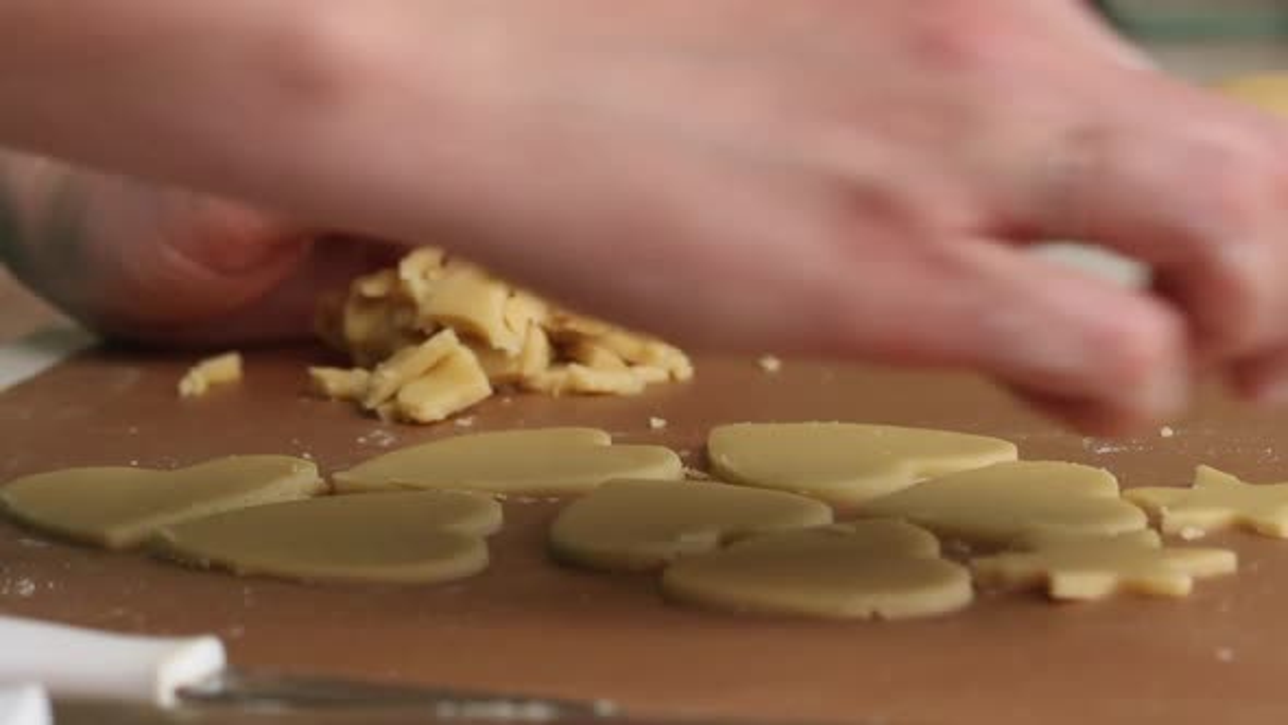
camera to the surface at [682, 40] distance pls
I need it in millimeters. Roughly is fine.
478mm

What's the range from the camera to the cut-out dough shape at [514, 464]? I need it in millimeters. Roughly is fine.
619mm

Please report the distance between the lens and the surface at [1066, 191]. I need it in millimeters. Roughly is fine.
472mm

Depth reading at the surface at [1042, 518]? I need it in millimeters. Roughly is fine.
570mm

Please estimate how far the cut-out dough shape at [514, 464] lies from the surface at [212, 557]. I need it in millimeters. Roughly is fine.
79mm

